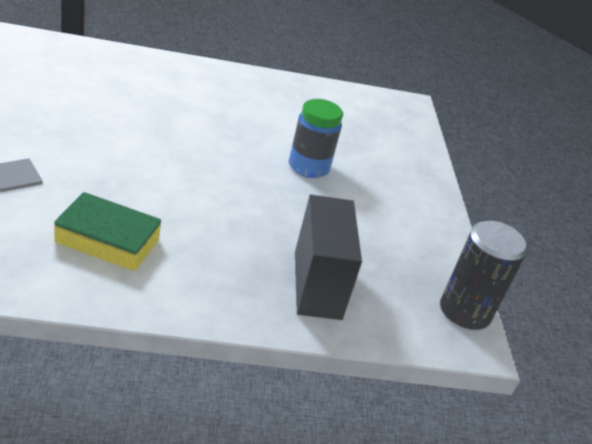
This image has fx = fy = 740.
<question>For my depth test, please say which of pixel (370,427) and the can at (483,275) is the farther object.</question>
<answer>pixel (370,427)</answer>
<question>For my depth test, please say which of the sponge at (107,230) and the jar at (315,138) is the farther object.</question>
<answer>jar</answer>
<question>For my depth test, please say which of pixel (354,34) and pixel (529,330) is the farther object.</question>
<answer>pixel (354,34)</answer>
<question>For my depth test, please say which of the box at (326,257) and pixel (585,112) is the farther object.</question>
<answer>pixel (585,112)</answer>
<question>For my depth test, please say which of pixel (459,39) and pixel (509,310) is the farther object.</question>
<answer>pixel (459,39)</answer>
